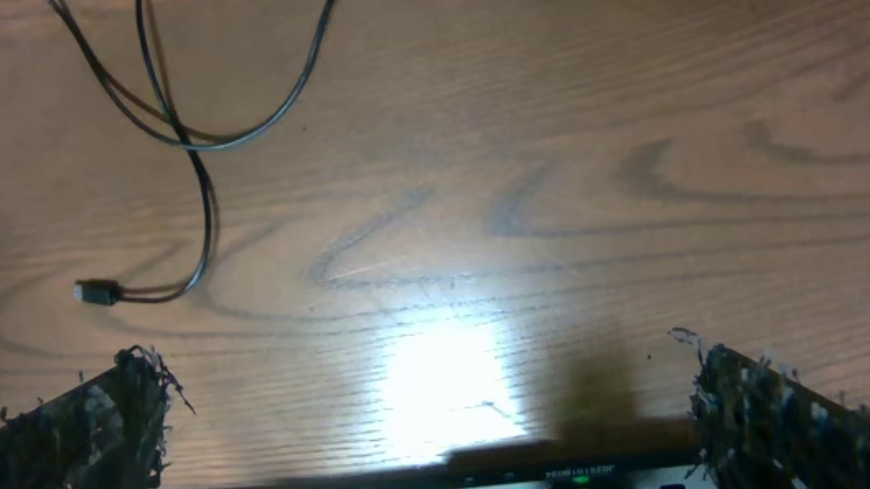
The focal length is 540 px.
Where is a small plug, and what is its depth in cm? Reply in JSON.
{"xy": [98, 292], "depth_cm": 42.1}
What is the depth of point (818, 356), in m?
0.340
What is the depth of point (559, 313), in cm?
36.7
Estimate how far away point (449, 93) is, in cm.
36.6
